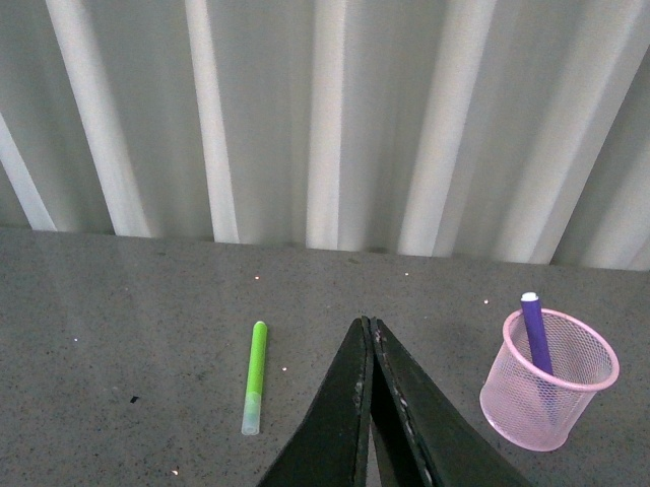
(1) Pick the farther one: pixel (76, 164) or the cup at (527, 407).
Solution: Pixel (76, 164)
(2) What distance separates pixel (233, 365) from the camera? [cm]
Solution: 42.8 cm
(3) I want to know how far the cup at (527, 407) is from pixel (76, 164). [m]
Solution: 0.667 m
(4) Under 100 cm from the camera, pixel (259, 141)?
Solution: Yes
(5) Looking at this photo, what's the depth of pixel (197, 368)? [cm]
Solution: 42.2 cm
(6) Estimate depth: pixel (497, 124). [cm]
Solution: 54.5 cm
